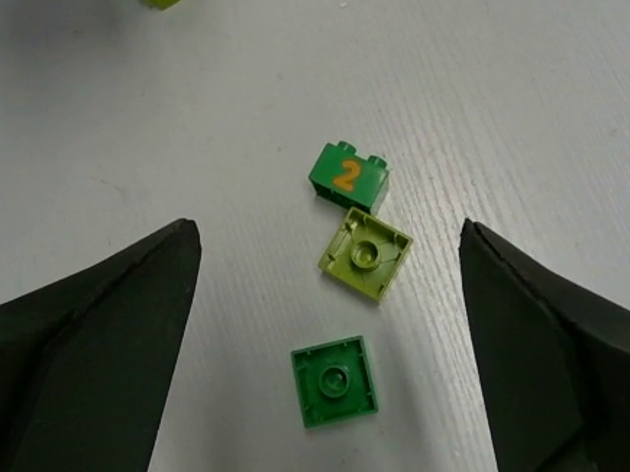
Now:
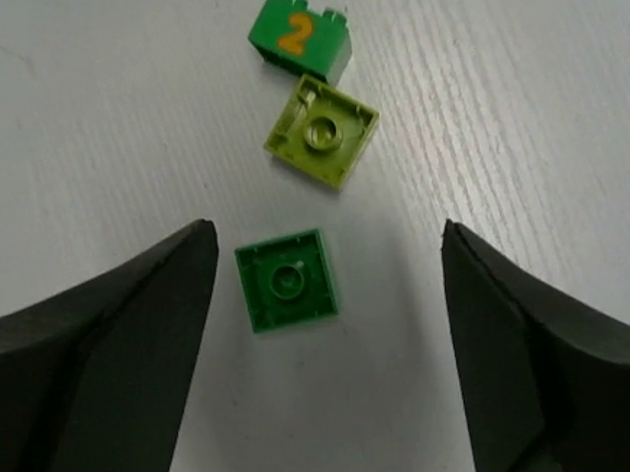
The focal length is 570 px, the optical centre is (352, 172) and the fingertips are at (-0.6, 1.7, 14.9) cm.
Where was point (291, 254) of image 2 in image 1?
[338, 358]
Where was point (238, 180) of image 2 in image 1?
[291, 293]
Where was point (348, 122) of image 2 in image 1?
[386, 246]
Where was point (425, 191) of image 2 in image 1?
[450, 306]
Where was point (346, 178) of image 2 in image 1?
[385, 293]
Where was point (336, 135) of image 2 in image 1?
[377, 256]
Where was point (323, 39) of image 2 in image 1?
[368, 179]
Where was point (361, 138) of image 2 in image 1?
[397, 259]
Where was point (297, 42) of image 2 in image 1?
[348, 181]
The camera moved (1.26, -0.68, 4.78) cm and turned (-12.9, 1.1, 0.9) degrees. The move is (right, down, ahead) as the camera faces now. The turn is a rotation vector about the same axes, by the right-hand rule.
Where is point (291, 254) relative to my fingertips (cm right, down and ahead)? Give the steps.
Same point in image 1: (338, 358)
Lens distortion: small
Corrected for the turn = (338, 358) rotated by (12.9, -1.1, -0.9) degrees = (330, 224)
Disparity in x = 330 - 291 = 39 px
Pixels from centre = 330 - 352 = -22 px
Depth = (focal length · move right - pixels from centre · move ahead) / disparity = (570 · 1.26 - (-22) · 4.78) / 39 = (718.2 - (-105.16)) / 39 = 823.36 / 39 = 21.1 cm
Right of the camera = (x - centre x) · depth / focal length = (291 - 352) · 21.1 / 570 = -2.3 cm
Down from the camera = (y - centre y) · depth / focal length = (254 - 172) · 21.1 / 570 = 3.0 cm
From the fingertips = (right, down, depth) - fingertips = (-2.3, 3.0, 21.1) - (-0.6, 1.7, 14.9) = (-1.7, 1.3, 6.2) cm
Between the fingers? no
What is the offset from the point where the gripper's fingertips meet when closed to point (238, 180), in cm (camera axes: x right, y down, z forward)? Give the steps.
Same point in image 1: (291, 293)
Lens distortion: small
Corrected for the turn = (291, 293) rotated by (12.9, -1.1, -0.9) degrees = (282, 164)
Disparity in x = 282 - 238 = 44 px
Pixels from centre = 282 - 352 = -70 px
Depth = (focal length · move right - pixels from centre · move ahead) / disparity = (570 · 1.26 - (-70) · 4.78) / 44 = (718.2 - (-334.6)) / 44 = 1052.8 / 44 = 23.9 cm
Right of the camera = (x - centre x) · depth / focal length = (238 - 352) · 23.9 / 570 = -4.8 cm
Down from the camera = (y - centre y) · depth / focal length = (180 - 172) · 23.9 / 570 = 0.3 cm
From the fingertips = (right, down, depth) - fingertips = (-4.8, 0.3, 23.9) - (-0.6, 1.7, 14.9) = (-4.2, -1.4, 9.0) cm
Between the fingers? no
